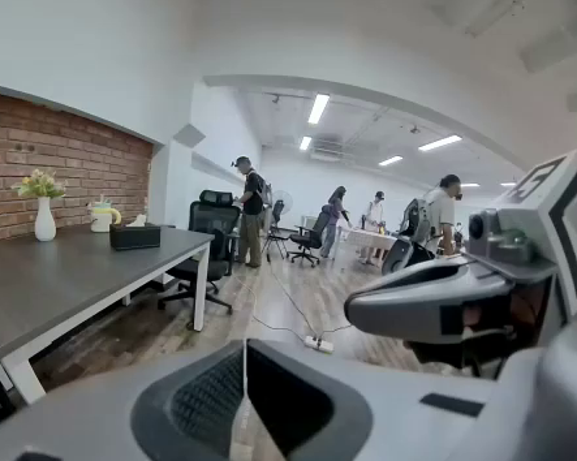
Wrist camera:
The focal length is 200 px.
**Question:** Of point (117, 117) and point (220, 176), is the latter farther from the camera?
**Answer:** Yes

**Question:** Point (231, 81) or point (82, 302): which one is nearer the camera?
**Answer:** Point (82, 302)

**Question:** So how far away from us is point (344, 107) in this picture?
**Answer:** 387cm

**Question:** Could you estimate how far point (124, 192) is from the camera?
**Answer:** 118cm

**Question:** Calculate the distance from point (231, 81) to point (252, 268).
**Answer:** 237cm

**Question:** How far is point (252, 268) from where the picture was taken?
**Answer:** 285cm

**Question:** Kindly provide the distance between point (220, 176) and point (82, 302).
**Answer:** 352cm

